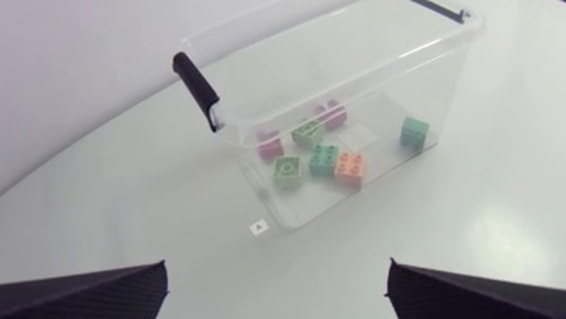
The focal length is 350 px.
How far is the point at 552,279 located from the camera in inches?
10.70

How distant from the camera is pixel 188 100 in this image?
1.909ft

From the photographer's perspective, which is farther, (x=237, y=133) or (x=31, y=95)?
(x=31, y=95)

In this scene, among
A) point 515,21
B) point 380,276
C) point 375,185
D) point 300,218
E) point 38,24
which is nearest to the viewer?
point 380,276

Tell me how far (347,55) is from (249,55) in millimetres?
142

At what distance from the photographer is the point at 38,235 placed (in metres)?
0.441

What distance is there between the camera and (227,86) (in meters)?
0.401

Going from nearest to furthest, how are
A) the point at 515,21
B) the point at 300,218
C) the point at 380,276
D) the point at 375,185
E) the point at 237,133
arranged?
the point at 237,133
the point at 380,276
the point at 300,218
the point at 375,185
the point at 515,21

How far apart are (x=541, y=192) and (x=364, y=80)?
28.4cm

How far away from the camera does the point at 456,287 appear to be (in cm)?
6.8

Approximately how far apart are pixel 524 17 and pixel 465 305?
2.731ft

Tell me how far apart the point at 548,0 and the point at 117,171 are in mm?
1078

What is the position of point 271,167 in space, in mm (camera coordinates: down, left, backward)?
(6, 9, -285)

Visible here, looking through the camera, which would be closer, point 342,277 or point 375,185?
point 342,277

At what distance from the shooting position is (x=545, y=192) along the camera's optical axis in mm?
341

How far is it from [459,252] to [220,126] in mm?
264

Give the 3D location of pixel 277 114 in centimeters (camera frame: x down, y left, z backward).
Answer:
(-3.0, 0.4, -23.4)

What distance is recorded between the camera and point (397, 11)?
1.336 ft

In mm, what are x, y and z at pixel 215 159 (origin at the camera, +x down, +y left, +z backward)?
(0, 92, -474)

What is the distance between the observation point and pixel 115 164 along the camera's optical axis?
51.0 centimetres

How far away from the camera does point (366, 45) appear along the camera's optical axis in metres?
0.462

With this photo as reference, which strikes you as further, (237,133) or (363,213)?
(363,213)

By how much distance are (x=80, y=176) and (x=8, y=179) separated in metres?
0.204
